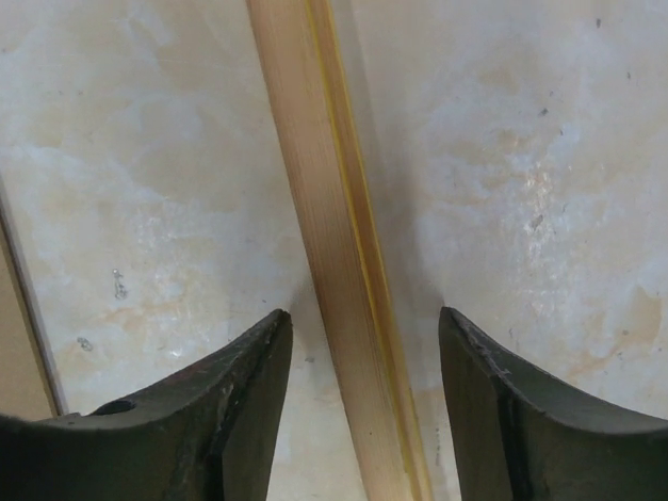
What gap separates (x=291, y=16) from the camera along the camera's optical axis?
13.4cm

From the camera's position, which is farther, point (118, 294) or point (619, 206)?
point (118, 294)

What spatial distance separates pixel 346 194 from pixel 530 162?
0.057 metres

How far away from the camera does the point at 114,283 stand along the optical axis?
0.521ft

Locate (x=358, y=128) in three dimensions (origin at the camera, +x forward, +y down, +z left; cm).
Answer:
(14.0, -3.7, -0.8)

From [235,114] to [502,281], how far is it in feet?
0.323

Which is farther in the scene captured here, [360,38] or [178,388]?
[360,38]

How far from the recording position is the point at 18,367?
166mm

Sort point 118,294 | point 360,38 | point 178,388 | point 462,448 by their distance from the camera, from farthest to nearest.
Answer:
point 118,294, point 360,38, point 462,448, point 178,388

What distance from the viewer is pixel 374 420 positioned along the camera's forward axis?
15.7 centimetres

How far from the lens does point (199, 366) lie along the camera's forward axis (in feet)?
0.327

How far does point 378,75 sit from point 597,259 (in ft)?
0.296

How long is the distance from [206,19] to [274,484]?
15.7 cm

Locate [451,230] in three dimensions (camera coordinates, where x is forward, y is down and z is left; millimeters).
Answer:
(144, -6, -37)

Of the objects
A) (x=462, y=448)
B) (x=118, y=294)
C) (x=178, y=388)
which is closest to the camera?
(x=178, y=388)

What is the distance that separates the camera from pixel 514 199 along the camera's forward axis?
0.140 metres

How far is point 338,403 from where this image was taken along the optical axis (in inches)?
6.31

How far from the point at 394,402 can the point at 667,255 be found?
0.102 meters

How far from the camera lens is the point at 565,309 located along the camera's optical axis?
0.145 m

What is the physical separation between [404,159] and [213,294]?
76mm

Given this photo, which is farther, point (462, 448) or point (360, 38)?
point (360, 38)

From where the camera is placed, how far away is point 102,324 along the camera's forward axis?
16.2cm

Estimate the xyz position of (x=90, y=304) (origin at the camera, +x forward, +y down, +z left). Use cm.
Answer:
(16.1, 1.8, 8.1)
